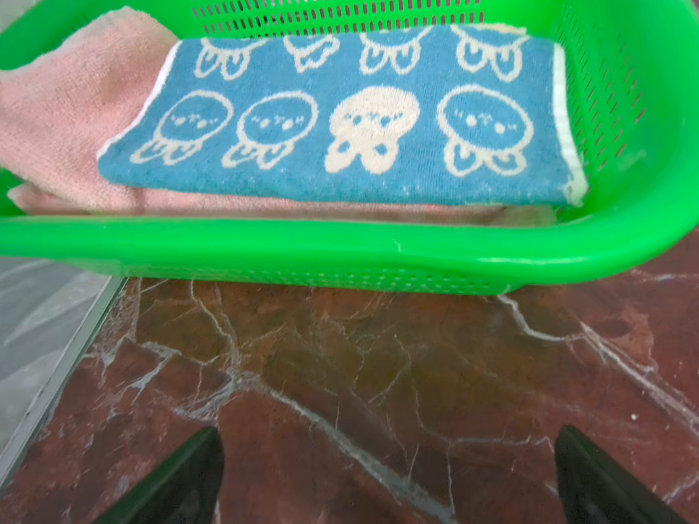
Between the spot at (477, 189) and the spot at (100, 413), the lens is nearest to the spot at (477, 189).
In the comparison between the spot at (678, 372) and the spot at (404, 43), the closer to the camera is the spot at (678, 372).
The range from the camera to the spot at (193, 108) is 22.9 centimetres.
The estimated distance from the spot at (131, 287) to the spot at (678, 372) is 31.7 centimetres.
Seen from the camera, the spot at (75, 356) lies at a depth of 23.4 centimetres.
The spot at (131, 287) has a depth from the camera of 24.7 centimetres.
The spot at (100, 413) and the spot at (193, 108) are 17.8 centimetres apart.
